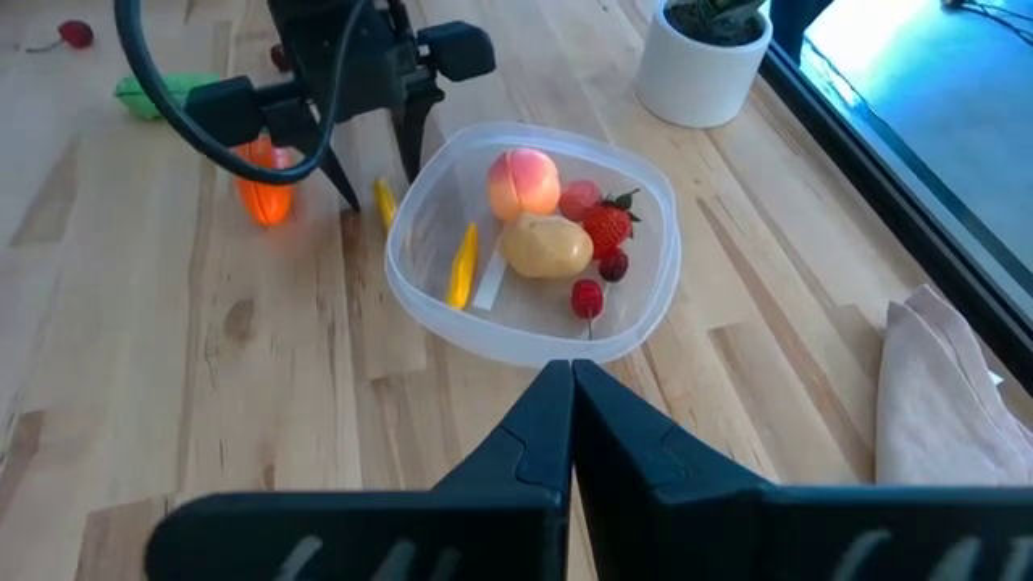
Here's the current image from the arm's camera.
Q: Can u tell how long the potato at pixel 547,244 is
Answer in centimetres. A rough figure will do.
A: 6 centimetres
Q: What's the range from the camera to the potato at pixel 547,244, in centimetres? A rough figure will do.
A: 34 centimetres
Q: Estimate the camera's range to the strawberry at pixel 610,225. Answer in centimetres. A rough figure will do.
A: 36 centimetres
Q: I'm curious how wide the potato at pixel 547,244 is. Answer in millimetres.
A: 40 millimetres
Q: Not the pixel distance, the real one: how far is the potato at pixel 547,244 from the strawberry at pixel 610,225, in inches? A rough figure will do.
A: 2 inches
